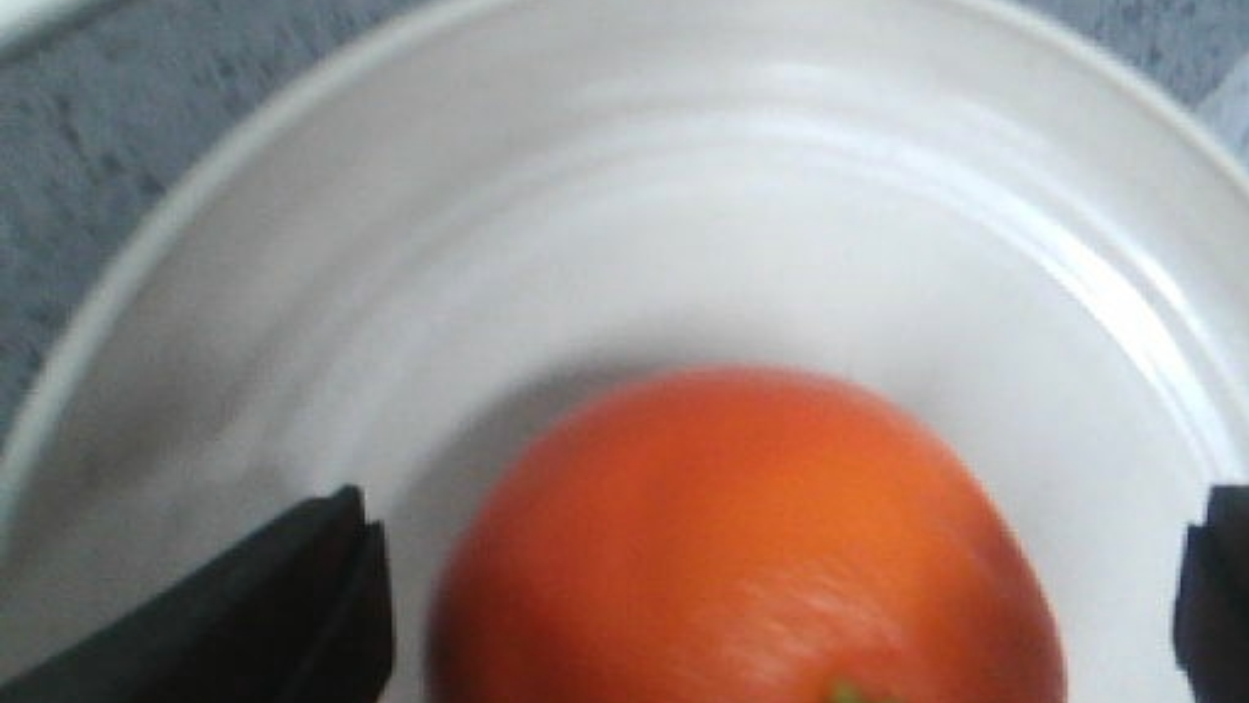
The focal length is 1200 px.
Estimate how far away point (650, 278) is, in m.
0.178
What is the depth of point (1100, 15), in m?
0.226
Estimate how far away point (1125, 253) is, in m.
0.199
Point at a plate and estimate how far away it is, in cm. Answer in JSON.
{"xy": [606, 170], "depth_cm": 17.5}
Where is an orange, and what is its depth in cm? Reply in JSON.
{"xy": [748, 691], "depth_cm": 11.1}
